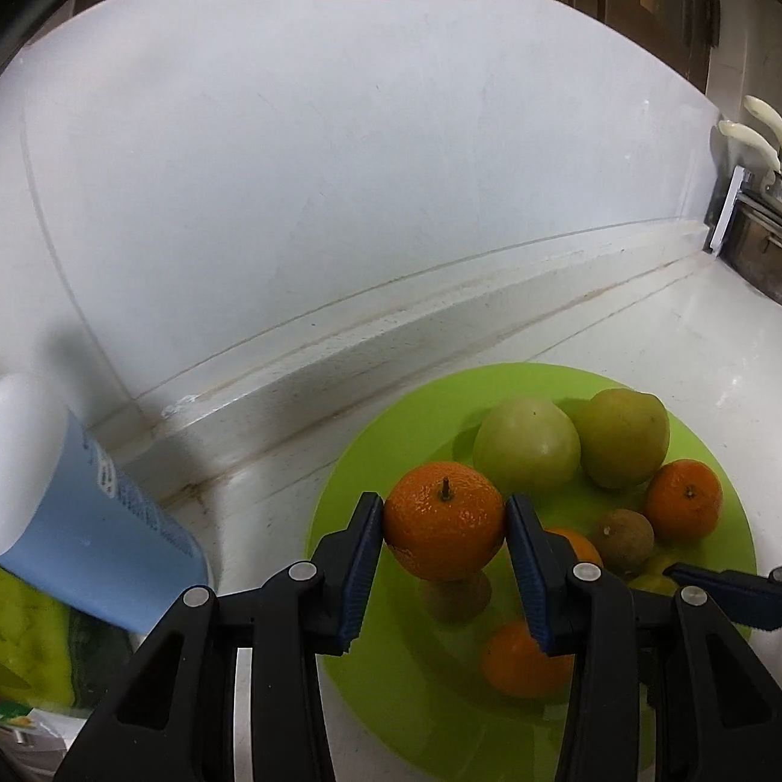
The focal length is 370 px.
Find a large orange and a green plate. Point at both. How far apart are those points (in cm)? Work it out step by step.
Large orange: at (443, 527), depth ≈ 10.1 cm
Green plate: at (409, 677), depth ≈ 11.3 cm
Offset across the image ≈ 7.0 cm
Depth offset = 11.3 - 10.1 = 1.2 cm
Straight-line distance = √(offset across the image² + depth offset²) = √(7.0² + 1.2²) = 7.1 cm
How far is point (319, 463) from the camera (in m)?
0.20
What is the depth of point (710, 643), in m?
0.05
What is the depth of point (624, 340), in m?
0.28
